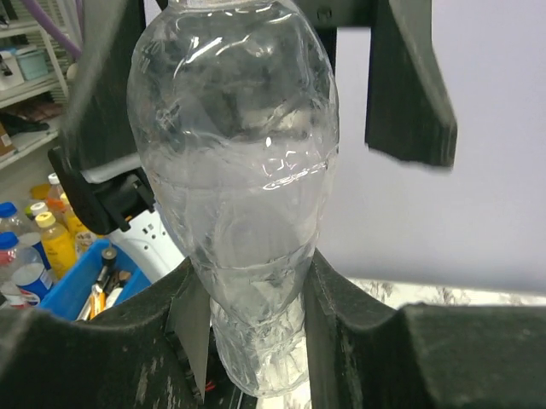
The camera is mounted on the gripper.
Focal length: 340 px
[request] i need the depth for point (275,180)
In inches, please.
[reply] 3.2 inches
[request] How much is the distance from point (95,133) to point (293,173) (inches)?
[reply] 2.3 inches
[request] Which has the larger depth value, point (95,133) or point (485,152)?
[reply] Point (485,152)
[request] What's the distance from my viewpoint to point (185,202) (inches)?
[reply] 3.4 inches
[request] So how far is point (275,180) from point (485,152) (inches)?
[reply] 24.9 inches
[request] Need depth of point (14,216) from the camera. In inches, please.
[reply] 26.3 inches
